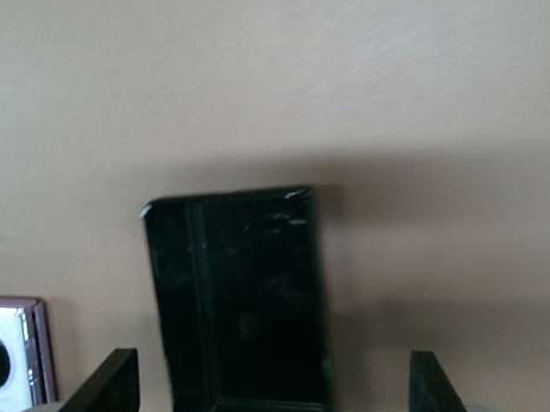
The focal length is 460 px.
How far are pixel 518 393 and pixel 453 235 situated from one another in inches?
2.88

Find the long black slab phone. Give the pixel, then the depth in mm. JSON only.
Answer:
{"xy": [242, 318], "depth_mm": 187}

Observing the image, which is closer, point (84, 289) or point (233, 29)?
point (233, 29)

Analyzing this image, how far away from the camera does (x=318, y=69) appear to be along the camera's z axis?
0.18 m

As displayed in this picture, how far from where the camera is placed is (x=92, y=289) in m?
0.22

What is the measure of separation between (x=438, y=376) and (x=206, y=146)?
0.12 metres

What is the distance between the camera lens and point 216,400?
19.7 cm

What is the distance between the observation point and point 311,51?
0.18m

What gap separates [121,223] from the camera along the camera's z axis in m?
0.21

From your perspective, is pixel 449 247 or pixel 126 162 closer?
pixel 449 247

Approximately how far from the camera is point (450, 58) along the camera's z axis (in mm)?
166

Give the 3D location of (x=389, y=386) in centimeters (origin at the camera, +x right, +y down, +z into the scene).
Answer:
(4.9, 7.8, 19.8)

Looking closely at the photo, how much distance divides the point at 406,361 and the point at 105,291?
138 mm

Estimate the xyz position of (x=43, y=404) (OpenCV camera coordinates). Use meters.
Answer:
(-0.107, 0.092, 0.223)

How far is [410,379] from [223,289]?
78 millimetres

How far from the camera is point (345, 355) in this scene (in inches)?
7.84

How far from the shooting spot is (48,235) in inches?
8.55

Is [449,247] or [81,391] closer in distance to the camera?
[81,391]
